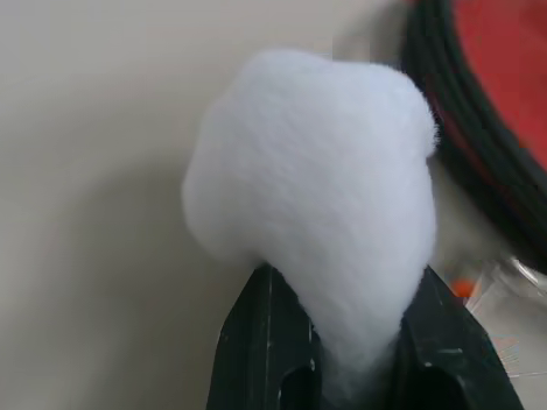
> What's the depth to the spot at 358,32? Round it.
Around 6 inches
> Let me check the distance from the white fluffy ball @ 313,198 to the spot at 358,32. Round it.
Around 5 inches
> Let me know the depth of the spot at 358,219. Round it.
Around 2 inches
